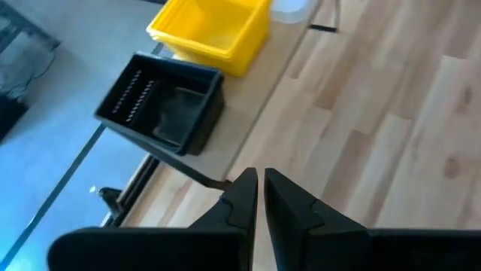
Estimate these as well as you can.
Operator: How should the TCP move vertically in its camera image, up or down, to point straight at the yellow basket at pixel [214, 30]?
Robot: up
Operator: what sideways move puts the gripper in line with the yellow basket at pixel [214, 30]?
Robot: 2.2 inches left
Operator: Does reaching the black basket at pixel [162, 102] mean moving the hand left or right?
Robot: left
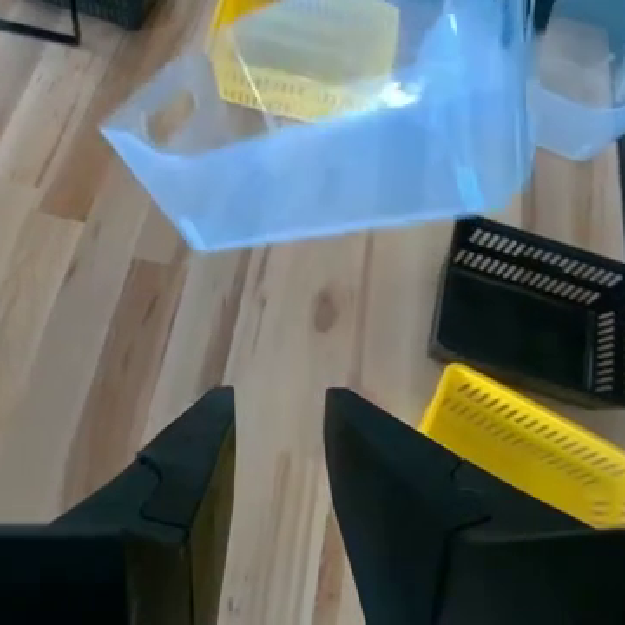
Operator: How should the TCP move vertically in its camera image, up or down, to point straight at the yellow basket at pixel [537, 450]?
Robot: down
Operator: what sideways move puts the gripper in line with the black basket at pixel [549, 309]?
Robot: 9.5 inches right
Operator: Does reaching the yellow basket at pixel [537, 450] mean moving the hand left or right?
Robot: right
